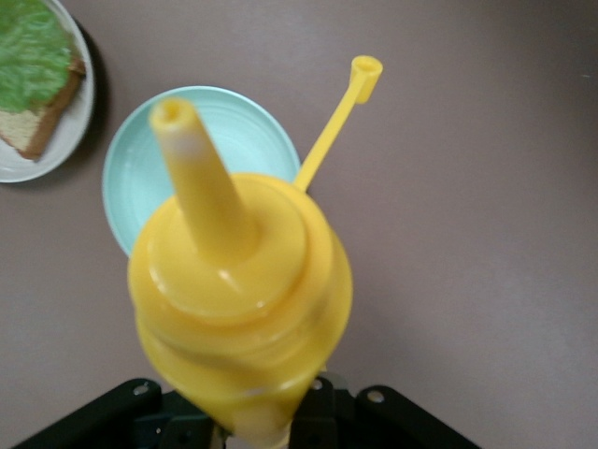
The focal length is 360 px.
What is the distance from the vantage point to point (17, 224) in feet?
1.309

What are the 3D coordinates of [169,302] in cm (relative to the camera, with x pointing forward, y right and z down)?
(6.7, -2.5, 1.4)

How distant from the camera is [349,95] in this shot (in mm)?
167

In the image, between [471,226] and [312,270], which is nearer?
[312,270]

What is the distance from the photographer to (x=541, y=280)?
0.353 metres

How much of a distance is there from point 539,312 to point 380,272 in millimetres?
162

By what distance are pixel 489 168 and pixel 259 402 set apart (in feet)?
1.095

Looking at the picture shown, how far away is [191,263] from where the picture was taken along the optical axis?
67mm

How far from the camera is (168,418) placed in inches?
4.12

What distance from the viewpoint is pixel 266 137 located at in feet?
1.145

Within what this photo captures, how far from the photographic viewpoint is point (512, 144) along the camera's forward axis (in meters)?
0.339

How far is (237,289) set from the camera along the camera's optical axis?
66mm

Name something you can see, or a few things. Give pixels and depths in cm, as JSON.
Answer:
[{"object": "yellow squeeze bottle", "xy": [238, 299], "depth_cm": 6.6}]

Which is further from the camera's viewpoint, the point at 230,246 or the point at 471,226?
the point at 471,226

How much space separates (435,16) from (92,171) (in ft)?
1.229

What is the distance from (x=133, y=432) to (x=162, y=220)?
66mm

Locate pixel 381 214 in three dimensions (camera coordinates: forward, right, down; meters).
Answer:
(0.359, 0.080, -0.011)

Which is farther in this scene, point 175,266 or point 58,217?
point 58,217
